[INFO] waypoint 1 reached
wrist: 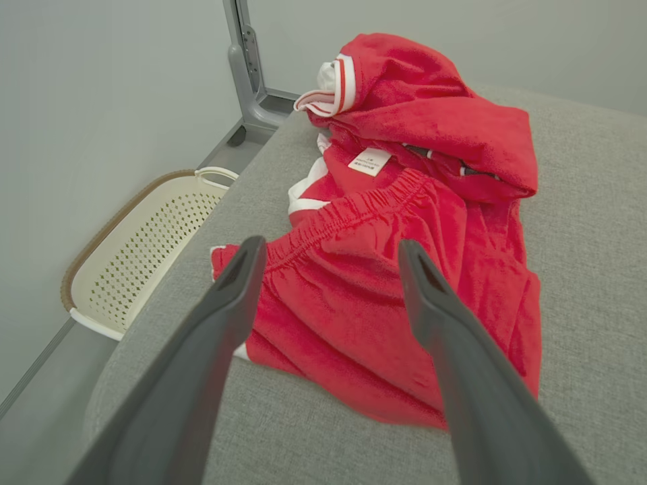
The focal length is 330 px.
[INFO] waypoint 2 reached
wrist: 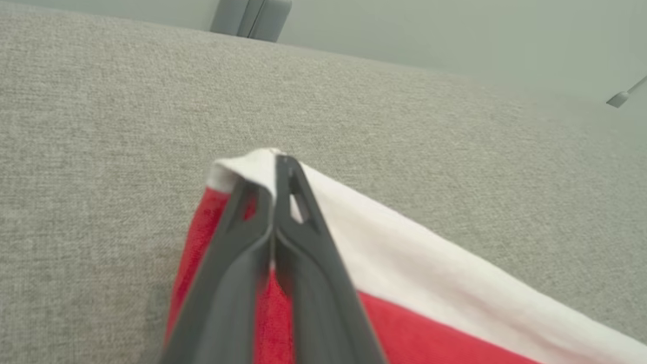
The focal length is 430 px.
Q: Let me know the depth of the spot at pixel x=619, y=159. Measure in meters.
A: 0.413 m
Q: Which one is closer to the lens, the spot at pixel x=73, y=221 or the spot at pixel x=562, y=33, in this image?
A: the spot at pixel x=73, y=221
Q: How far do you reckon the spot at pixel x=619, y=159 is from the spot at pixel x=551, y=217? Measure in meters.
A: 0.188 m
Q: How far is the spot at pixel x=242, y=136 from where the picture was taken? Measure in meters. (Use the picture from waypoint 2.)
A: 0.197 m
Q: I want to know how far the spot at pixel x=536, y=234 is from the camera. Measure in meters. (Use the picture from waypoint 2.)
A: 0.258 m
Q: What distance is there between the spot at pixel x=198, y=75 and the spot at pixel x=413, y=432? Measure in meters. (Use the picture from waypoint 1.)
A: 0.692 m
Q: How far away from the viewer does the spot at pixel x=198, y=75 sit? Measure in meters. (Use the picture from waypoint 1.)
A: 0.633 m
